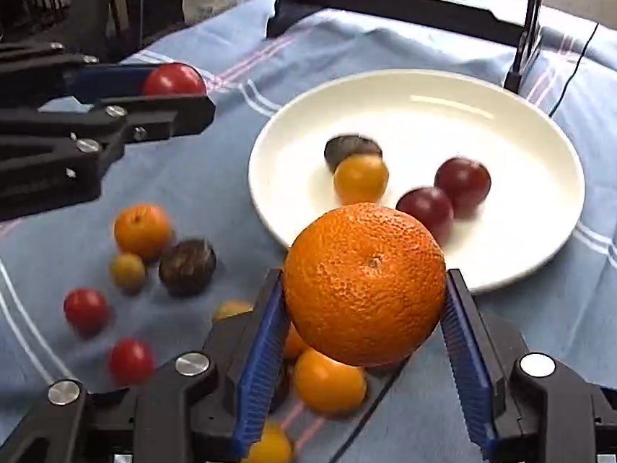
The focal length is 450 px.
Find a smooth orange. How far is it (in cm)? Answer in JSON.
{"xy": [365, 268], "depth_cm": 10.4}
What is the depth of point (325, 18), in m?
0.631
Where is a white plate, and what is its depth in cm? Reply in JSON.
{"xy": [426, 118], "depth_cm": 41.1}
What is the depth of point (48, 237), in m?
0.297
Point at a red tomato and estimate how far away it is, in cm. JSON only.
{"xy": [129, 362], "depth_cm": 20.6}
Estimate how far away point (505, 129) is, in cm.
38.4
